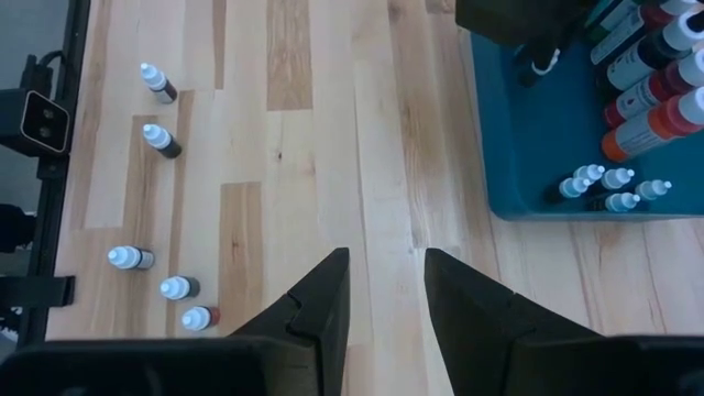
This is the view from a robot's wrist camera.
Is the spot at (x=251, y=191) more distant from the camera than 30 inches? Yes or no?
no
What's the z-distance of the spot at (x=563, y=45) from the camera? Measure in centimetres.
about 32.1 centimetres
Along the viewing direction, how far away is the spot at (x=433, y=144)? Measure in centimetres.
about 36.1 centimetres
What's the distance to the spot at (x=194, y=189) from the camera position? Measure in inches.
about 13.2 inches
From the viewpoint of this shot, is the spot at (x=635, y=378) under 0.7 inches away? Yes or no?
no
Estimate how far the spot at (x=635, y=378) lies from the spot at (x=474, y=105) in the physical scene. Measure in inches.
about 14.6 inches
